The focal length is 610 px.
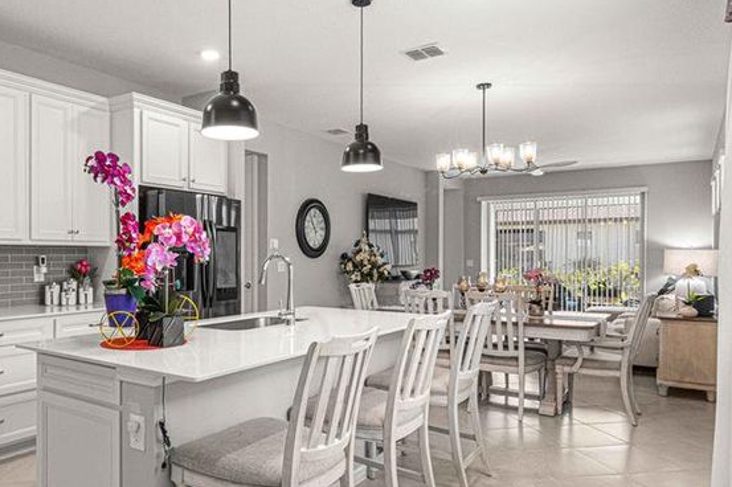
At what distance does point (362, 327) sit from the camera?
120 inches

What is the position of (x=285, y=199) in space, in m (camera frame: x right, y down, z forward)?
(-0.86, -0.46, 6.36)

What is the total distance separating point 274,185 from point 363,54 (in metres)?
2.19

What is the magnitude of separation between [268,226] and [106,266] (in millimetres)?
2037

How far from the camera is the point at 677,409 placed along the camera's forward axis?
17.1 feet

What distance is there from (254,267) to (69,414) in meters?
3.77

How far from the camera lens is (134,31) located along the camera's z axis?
372cm

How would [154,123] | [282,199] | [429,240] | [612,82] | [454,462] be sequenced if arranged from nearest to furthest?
1. [454,462]
2. [154,123]
3. [612,82]
4. [282,199]
5. [429,240]

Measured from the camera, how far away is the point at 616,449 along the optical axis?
13.4 ft

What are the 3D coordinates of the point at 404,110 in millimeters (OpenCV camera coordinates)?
(337, -1253, 5913)

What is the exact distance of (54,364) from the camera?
7.22 ft

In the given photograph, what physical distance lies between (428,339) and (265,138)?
3.90 m

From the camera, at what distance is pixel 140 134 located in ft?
13.9

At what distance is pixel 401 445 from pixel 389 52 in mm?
2610

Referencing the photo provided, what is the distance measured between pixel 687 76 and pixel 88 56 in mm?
4499

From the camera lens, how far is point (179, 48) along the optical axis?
4045 millimetres

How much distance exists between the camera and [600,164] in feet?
31.2

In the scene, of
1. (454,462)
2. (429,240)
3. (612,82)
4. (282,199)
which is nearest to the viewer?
(454,462)

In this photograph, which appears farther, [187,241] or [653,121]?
[653,121]

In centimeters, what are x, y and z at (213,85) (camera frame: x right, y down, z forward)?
(-127, -130, 496)

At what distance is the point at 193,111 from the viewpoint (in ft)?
15.2

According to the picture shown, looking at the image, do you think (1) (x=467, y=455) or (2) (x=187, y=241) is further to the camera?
(1) (x=467, y=455)

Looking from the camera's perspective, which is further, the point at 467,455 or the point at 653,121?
the point at 653,121
